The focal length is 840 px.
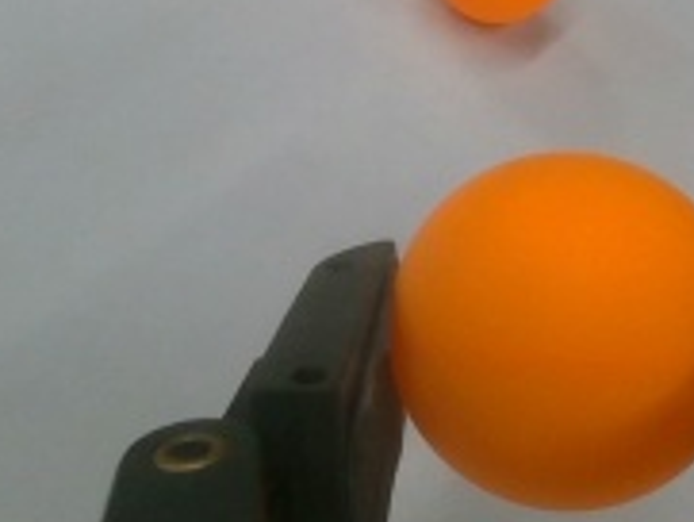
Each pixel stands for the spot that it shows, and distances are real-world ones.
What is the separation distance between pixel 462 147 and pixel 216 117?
0.204ft

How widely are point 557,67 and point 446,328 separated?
0.185 m

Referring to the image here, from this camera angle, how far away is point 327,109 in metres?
0.217

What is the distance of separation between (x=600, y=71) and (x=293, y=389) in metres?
0.200

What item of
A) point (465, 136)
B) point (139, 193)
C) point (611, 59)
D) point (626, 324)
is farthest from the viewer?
point (611, 59)

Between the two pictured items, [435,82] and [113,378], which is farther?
[435,82]

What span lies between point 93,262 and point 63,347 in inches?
0.79

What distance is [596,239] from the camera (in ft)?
0.229

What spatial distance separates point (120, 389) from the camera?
172 mm

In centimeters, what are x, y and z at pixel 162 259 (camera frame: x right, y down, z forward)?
(-3.9, 0.0, 18.9)

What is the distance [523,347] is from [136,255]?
133 millimetres

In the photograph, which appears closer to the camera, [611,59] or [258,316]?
[258,316]

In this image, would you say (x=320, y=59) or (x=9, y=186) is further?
(x=320, y=59)

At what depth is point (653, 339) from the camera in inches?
2.66

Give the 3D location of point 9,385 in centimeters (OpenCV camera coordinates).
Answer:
(-6.3, 2.4, 17.0)

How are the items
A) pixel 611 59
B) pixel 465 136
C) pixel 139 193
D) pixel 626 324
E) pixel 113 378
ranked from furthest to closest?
pixel 611 59 → pixel 465 136 → pixel 139 193 → pixel 113 378 → pixel 626 324

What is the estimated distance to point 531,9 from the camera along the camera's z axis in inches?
8.99

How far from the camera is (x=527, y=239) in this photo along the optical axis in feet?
0.234

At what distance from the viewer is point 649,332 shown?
6.8cm

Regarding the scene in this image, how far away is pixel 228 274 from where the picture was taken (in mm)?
189

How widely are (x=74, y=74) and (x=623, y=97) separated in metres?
0.148

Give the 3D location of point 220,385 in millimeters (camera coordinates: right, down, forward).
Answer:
(-25, 25, 175)

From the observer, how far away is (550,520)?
0.555ft
